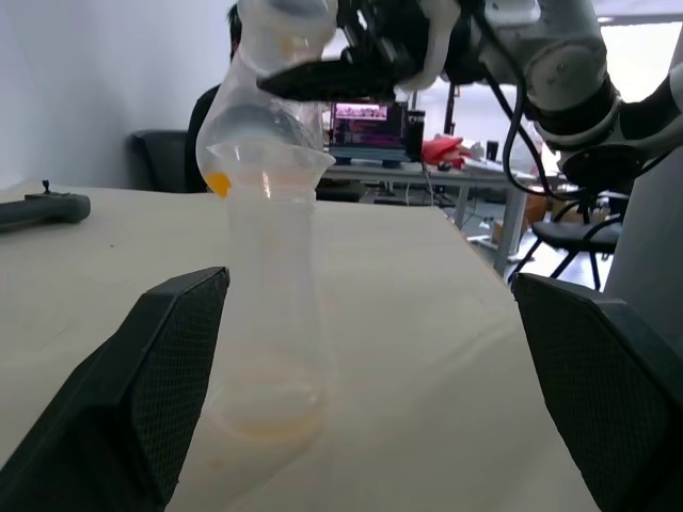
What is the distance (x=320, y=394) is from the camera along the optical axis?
0.266m

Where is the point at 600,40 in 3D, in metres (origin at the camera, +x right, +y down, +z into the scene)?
(0.166, -0.139, 0.263)

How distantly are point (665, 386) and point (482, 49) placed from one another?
27.0 cm

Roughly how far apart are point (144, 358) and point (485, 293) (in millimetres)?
423

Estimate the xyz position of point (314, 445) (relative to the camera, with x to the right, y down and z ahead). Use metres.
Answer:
(-0.013, 0.101, 0.227)

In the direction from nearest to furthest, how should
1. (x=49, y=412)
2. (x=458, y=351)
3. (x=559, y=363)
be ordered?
(x=49, y=412)
(x=559, y=363)
(x=458, y=351)

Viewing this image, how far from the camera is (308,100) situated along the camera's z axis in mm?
256

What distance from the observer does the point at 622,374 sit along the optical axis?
63mm

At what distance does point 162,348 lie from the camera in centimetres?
6.5

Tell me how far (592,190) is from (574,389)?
1.181ft

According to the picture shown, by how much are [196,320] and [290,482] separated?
0.158 m

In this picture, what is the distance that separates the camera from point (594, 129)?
1.056ft

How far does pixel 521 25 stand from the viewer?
10.29 inches

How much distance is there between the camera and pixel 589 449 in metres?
0.071

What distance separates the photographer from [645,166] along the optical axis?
34.9 centimetres

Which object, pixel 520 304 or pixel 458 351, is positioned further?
pixel 458 351

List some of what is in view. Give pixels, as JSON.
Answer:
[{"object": "funnel", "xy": [268, 172]}, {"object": "cup", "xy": [261, 112]}]

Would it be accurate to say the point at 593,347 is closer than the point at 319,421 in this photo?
Yes
